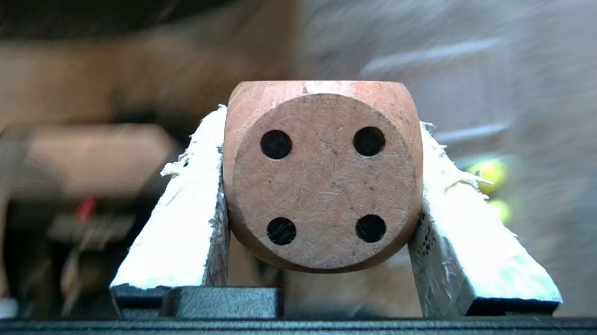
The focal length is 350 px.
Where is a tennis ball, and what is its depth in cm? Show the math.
Pixel: (491, 168)
Endpoints: (482, 161), (499, 187)
Apparent size = √((499 − 482)² + (187 − 161)²) = 31 px
True size ≈ 6.7 cm
Depth = focal length × true size / apparent size = 350 × 6.7 / 31 = 75.6 cm
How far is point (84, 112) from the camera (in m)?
0.76
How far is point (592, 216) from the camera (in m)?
0.72
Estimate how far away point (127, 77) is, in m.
0.74
